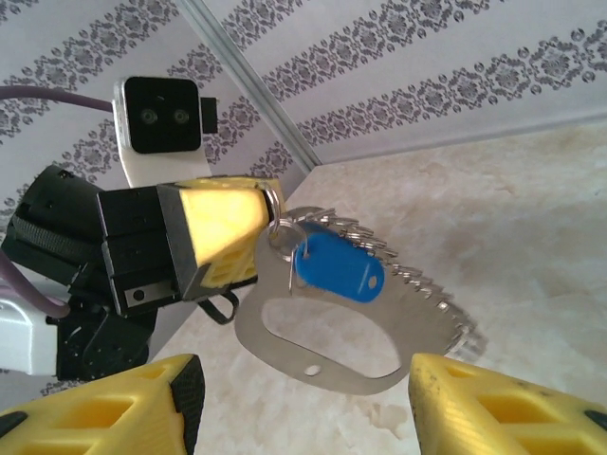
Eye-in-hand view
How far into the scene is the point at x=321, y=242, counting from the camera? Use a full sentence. The point at x=321, y=242 has a depth from the camera of 0.155 metres.
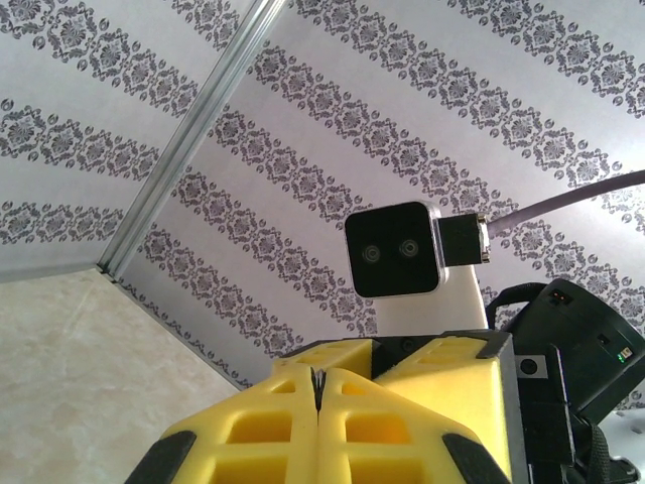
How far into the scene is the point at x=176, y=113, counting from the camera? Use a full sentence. The point at x=176, y=113 has a depth from the camera of 0.697 metres.
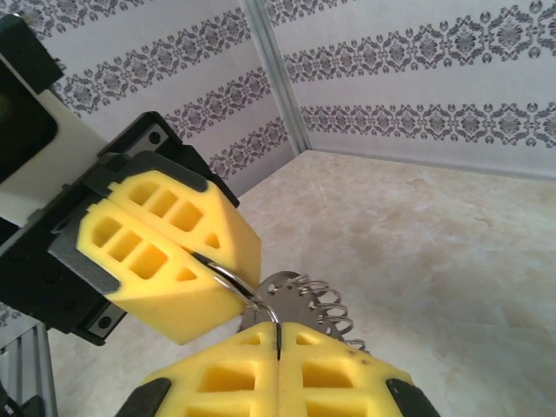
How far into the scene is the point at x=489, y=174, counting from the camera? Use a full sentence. The point at x=489, y=174 has a depth from the camera of 0.586 metres.
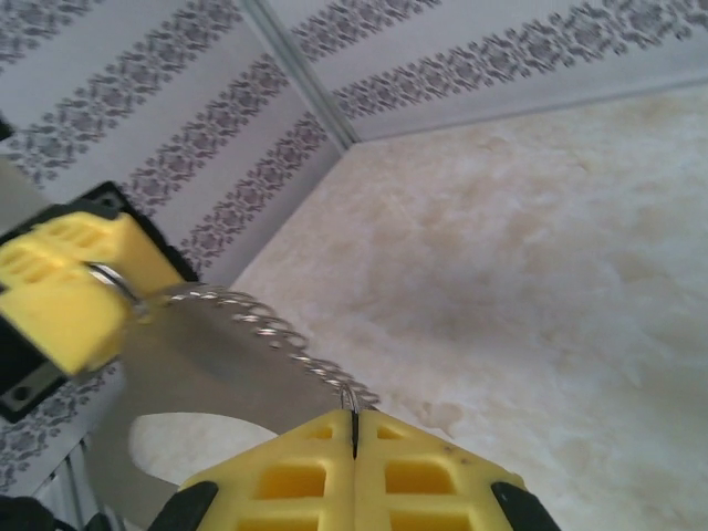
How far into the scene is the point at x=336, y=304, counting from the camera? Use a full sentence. The point at x=336, y=304 has a depth from the camera of 0.552 metres.
